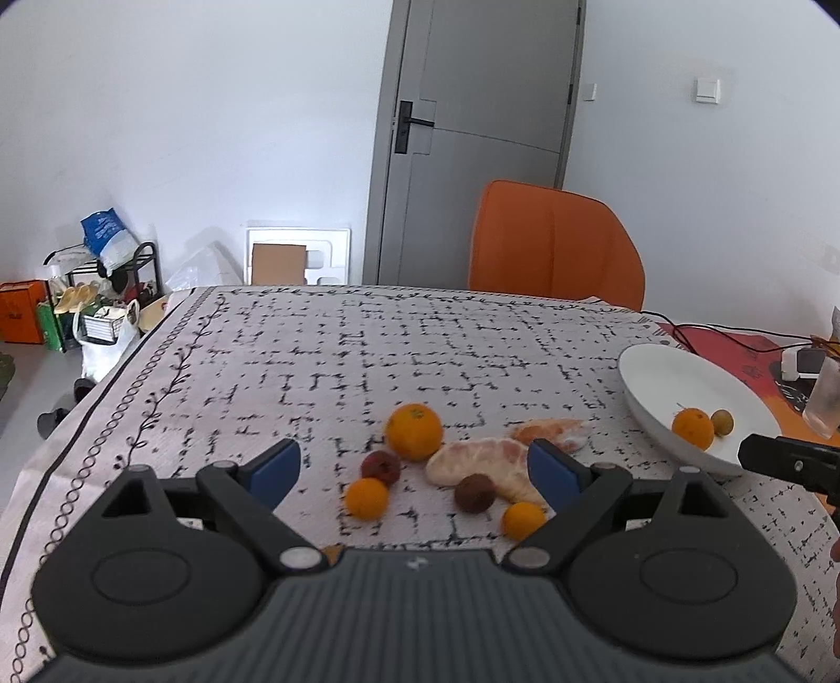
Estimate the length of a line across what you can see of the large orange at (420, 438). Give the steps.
Real span ≈ 3.8 cm
Endpoints: (393, 411), (435, 453)
Span in the image = √((435 - 393)² + (453 - 411)²) = 59 px
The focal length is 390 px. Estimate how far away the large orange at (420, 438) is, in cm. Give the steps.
Distance from the camera = focal length × real span / span in the image = 390 × 3.8 / 59 = 25.1 cm
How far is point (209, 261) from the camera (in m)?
1.38
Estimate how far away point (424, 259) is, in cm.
171.1
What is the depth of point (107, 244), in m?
1.22
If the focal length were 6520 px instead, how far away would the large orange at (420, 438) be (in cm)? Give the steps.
Distance from the camera = focal length × real span / span in the image = 6520 × 3.8 / 59 = 419.9 cm
